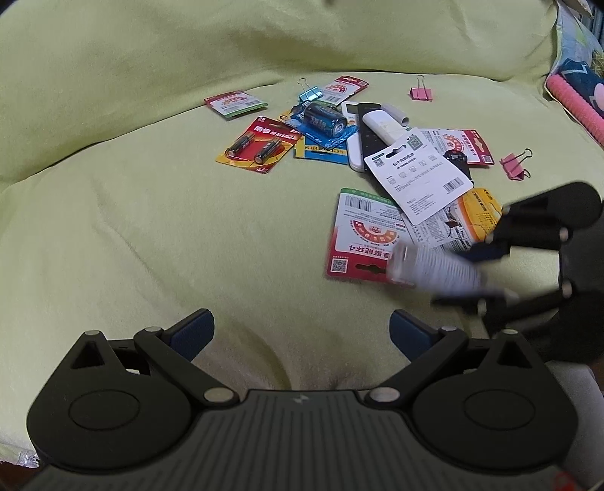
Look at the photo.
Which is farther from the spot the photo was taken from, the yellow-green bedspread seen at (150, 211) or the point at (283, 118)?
point at (283, 118)
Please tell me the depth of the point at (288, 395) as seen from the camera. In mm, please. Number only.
60
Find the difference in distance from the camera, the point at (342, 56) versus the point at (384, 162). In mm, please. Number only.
165
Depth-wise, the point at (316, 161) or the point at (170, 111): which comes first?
point at (316, 161)
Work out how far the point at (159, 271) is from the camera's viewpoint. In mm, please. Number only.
249
